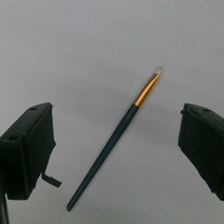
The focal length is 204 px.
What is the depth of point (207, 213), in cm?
17.3
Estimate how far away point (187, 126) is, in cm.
9.2
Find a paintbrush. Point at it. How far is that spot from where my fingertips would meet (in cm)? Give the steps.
Where the fingertips would meet: at (116, 123), depth ≈ 11.2 cm
Paintbrush: at (115, 137), depth ≈ 18.2 cm
Ahead = object depth - fingertip depth = 18.2 - 11.2 = 7.0 cm
Right of the fingertips ≈ 0.5 cm
Down from the fingertips ≈ 1.7 cm
Straight-line distance = √(ahead² + right² + down²) = √(7.0² + 0.5² + 1.7²) = 7.2 cm
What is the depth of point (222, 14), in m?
0.196
